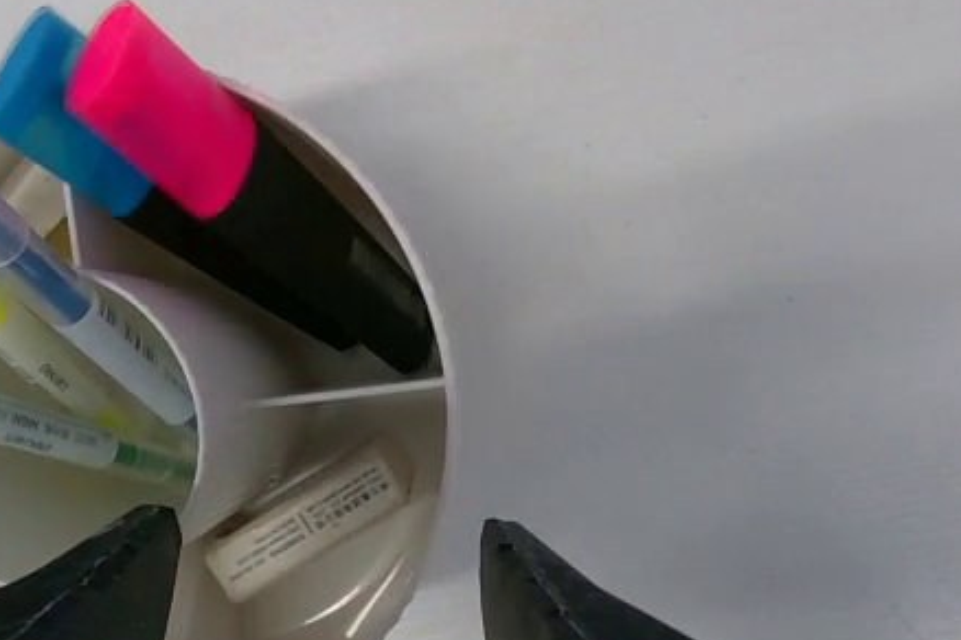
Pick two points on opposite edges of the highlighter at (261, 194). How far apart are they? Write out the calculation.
True size ~ 2.2 cm
Edges: (222, 238), (294, 159)
Apparent size = sqrt((294 - 222)**2 + (238 - 159)**2) = 107 px
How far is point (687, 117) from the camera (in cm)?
24.4
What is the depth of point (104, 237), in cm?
17.2
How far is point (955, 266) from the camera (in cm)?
23.8
